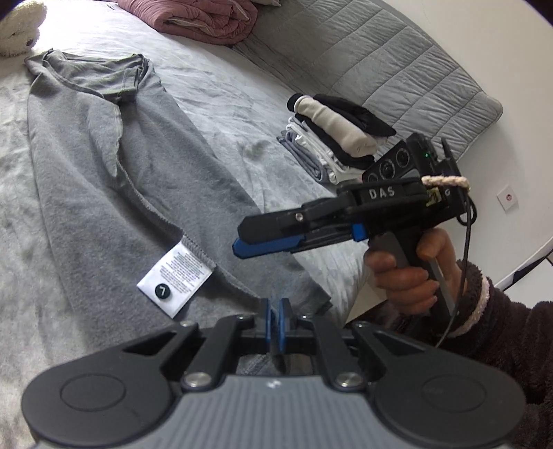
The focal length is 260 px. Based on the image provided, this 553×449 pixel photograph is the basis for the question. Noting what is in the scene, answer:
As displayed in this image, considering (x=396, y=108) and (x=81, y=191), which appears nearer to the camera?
(x=81, y=191)

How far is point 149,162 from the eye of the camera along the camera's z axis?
0.239 m

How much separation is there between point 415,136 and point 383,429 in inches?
9.57

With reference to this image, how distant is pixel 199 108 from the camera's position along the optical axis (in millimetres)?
406

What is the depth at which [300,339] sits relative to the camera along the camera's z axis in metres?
0.100

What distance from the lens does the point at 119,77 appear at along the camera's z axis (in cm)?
29.2

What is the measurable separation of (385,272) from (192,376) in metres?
0.195

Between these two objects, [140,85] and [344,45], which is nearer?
[140,85]

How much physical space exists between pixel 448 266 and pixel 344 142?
1.033 ft

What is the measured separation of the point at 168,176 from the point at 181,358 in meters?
0.222

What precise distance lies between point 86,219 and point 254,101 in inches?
22.41

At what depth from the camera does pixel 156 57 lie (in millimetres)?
452

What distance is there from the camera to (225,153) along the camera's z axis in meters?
0.348

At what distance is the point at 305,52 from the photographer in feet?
2.874

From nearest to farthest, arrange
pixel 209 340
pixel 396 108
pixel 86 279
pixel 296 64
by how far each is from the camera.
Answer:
pixel 209 340
pixel 86 279
pixel 396 108
pixel 296 64

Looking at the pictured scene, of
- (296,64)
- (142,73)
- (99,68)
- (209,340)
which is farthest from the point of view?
(296,64)

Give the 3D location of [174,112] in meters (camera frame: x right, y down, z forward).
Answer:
(-0.140, -0.187, 0.316)

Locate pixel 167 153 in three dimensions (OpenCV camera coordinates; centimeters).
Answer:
(-12.3, -10.4, 27.0)

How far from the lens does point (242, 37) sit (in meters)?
0.943

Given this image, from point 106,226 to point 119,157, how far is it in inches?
3.50

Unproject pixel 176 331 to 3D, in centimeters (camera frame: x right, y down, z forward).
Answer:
(-3.4, 3.1, 8.3)

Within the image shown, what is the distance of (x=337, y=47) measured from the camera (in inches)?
32.53

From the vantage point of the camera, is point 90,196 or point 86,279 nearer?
point 86,279
